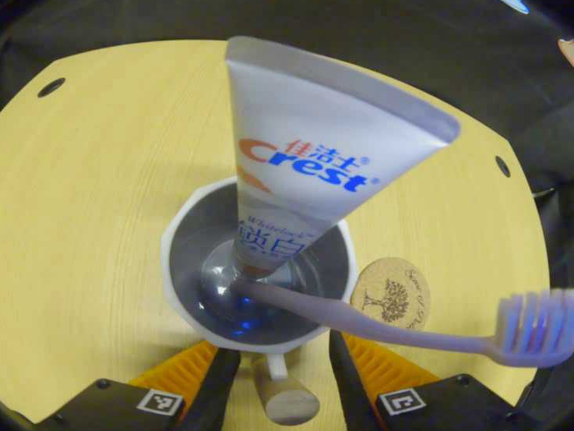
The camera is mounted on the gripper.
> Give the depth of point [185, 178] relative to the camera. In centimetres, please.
19.1cm
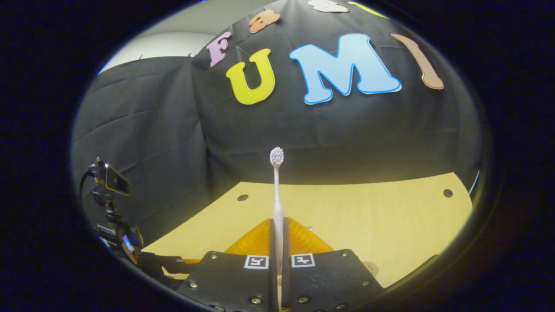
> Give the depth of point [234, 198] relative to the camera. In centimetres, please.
62.8cm
